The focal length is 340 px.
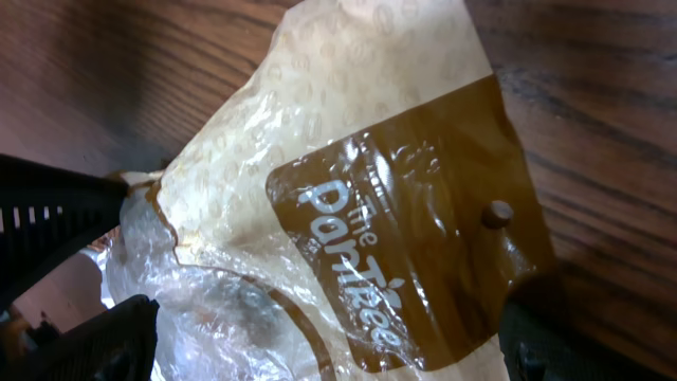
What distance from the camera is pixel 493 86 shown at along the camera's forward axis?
8.4cm

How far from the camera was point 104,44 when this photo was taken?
169 millimetres

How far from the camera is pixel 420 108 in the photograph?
0.089 meters

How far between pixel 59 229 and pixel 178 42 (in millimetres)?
96

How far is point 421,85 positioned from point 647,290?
0.072 meters

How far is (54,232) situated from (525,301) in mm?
182

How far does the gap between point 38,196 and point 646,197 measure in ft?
0.632

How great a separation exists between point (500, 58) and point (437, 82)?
1.5cm

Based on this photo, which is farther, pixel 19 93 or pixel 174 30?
pixel 19 93

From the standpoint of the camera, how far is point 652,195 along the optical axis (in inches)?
2.89

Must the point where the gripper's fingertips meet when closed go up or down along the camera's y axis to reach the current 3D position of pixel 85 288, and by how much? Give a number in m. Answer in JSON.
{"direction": "down", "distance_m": 0.049}

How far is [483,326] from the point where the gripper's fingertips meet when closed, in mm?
44

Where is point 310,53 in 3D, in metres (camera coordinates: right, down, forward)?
(-0.007, -0.040, 0.100)

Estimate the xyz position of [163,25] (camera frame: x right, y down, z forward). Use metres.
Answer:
(-0.072, -0.068, 0.142)

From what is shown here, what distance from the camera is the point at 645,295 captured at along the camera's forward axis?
0.079 metres

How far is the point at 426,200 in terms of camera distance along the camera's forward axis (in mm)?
92

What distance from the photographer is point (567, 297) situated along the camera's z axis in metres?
0.088

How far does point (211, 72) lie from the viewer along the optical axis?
134 mm

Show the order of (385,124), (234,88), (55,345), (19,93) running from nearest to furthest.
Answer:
(55,345), (385,124), (234,88), (19,93)

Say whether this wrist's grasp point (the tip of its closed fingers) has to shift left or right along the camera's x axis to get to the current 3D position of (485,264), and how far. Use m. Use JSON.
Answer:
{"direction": "right", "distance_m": 0.042}

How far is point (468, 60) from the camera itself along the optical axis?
0.085m

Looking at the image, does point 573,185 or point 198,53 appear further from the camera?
point 198,53

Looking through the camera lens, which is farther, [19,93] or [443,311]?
[19,93]

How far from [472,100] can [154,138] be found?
0.147 meters

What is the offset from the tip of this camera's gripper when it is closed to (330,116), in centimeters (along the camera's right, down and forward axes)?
(-0.1, -5.6, 0.6)

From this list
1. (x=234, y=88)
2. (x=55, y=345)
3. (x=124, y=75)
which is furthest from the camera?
(x=124, y=75)

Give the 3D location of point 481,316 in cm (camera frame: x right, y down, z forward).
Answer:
(4.2, 3.7, 9.8)
